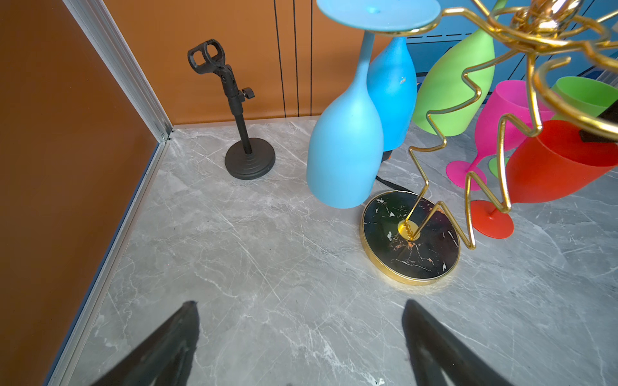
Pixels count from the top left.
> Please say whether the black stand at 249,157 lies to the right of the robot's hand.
no
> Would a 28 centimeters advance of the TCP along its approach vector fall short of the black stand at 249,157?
yes
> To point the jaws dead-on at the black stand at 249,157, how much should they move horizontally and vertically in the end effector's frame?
left by 11.3 centimeters, then down by 6.5 centimeters
